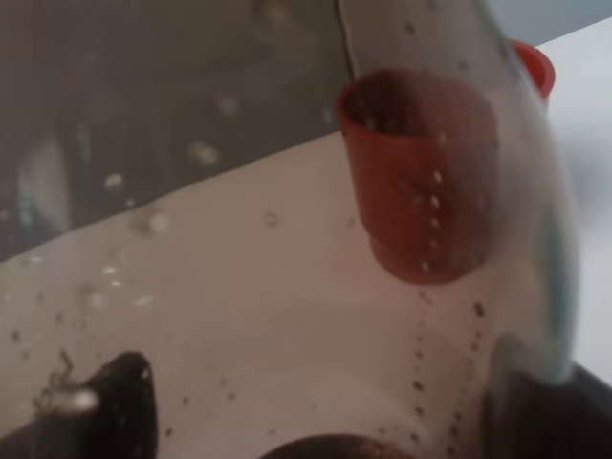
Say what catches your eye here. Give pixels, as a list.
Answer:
- bottle [238, 239]

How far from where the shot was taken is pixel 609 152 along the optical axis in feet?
0.998

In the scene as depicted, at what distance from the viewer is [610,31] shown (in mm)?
411

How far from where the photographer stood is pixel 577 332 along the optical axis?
0.733ft

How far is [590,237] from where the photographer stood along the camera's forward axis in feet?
0.851

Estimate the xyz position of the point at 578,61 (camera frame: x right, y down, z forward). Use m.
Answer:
(0.179, -0.108, 0.384)

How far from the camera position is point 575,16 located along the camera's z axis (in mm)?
419

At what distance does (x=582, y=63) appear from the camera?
381 mm

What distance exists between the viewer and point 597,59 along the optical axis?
382mm

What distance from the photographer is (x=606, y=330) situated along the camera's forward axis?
0.221 metres
